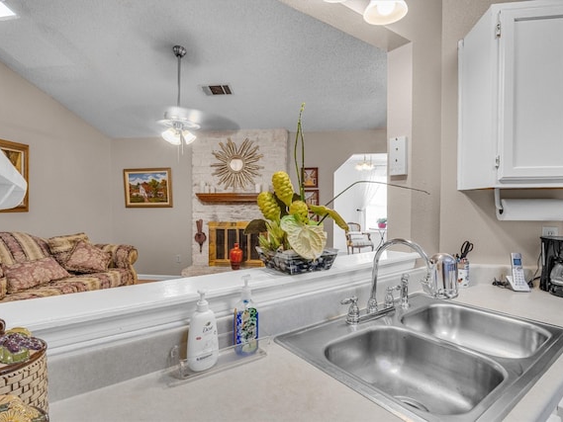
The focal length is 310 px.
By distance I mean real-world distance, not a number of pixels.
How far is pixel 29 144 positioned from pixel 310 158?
156 inches

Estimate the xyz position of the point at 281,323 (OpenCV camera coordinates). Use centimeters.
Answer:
(0, 37, 102)

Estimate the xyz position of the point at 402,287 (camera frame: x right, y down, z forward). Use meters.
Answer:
(0.48, 0.31, 1.28)

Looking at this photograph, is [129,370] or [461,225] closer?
[129,370]

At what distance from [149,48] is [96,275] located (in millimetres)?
2519

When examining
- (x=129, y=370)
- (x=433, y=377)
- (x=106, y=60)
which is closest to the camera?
(x=129, y=370)

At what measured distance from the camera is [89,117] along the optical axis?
4.81 meters

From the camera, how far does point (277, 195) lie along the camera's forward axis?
43.1 inches

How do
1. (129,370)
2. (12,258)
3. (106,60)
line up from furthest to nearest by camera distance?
(106,60), (12,258), (129,370)

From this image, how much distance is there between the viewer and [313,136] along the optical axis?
5249 millimetres

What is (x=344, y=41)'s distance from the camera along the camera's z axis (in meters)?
3.12

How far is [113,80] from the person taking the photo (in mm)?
3911

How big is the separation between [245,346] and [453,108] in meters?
1.66

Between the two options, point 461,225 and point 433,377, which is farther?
point 461,225

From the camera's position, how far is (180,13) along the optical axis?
9.45 ft

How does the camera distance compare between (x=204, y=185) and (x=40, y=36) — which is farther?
(x=204, y=185)

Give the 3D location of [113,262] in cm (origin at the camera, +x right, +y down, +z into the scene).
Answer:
(-207, 63, 381)

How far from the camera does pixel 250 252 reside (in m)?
5.05

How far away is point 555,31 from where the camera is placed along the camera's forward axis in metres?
1.39

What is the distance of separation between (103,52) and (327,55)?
8.09 ft

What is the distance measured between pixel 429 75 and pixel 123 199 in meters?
5.14

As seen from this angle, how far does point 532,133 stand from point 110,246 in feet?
13.6

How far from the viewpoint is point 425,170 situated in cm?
170
